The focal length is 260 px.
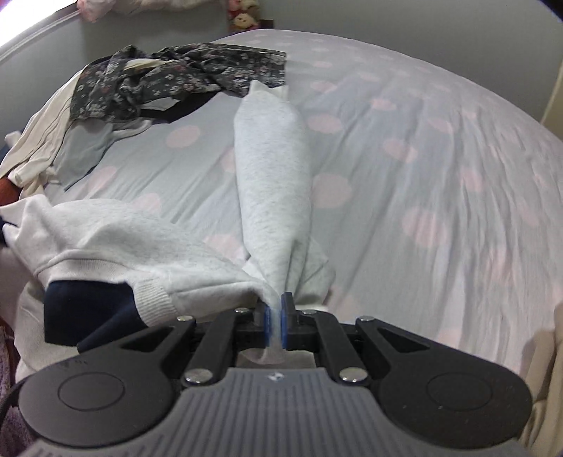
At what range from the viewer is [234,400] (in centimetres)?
4.8

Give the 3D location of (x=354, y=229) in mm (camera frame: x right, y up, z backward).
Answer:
(95, 8, -316)

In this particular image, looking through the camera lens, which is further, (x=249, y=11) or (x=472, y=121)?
(x=249, y=11)

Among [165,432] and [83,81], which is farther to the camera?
[83,81]

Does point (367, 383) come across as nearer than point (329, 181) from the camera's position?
Yes

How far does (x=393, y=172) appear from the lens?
0.38m

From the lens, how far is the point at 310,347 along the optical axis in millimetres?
87

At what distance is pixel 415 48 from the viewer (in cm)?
127.6

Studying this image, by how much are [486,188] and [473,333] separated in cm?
28.9

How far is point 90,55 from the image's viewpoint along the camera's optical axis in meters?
0.97

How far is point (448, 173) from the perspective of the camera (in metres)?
0.38

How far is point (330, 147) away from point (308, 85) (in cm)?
27.0

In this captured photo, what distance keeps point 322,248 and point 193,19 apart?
6.921ft

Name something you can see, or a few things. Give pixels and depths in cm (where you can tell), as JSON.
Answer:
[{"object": "sweatshirt", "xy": [271, 169]}, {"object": "floral garment", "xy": [176, 74], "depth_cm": 51.1}, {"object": "bed sheet", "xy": [422, 158], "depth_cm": 40.2}]

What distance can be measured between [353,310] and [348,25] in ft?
6.73

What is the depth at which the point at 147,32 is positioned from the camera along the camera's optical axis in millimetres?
1198

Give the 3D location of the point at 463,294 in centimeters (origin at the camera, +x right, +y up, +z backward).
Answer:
(22.9, -7.3, -25.9)

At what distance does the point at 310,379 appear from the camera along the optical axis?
0.06 meters
